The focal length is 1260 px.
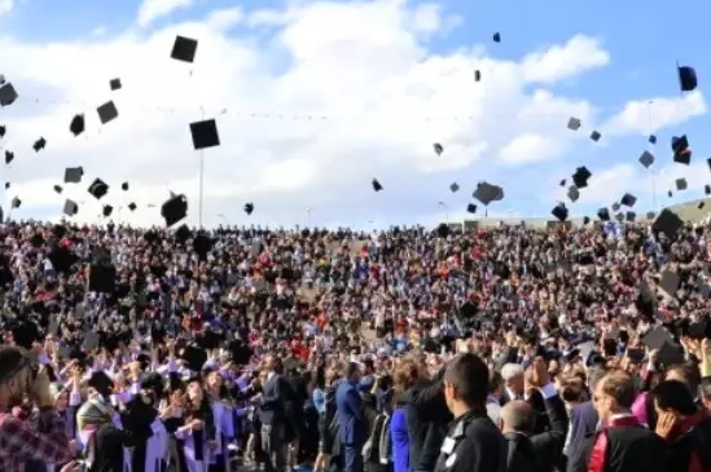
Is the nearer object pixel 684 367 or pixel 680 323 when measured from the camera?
pixel 684 367

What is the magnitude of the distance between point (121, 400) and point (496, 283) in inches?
1296

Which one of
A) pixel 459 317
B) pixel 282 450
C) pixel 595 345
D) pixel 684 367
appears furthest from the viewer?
pixel 459 317

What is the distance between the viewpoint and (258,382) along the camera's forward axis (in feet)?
68.8

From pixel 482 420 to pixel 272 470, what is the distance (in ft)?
42.2

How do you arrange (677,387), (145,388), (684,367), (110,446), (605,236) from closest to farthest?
(677,387)
(684,367)
(110,446)
(145,388)
(605,236)

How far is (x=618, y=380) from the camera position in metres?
6.03

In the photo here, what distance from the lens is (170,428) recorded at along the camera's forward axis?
459 inches

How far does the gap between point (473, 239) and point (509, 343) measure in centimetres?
2678

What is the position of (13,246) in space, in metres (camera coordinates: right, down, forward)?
(-12.20, 0.37, 44.85)

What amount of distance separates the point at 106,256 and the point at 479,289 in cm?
1345

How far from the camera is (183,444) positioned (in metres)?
12.3

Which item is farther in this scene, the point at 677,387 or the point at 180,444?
the point at 180,444

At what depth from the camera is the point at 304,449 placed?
20764 mm

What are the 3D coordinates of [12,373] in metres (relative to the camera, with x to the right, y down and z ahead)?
(-1.43, 0.57, 5.29)

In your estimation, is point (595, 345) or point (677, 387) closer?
point (677, 387)

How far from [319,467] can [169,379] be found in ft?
14.7

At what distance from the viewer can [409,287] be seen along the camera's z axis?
146ft

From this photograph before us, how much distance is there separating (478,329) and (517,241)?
11122 millimetres

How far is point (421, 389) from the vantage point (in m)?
7.90

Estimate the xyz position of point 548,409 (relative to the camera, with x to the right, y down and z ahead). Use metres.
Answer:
(1.46, 1.30, 9.69)

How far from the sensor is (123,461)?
9.93 meters

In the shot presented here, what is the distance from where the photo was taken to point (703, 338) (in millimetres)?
16461
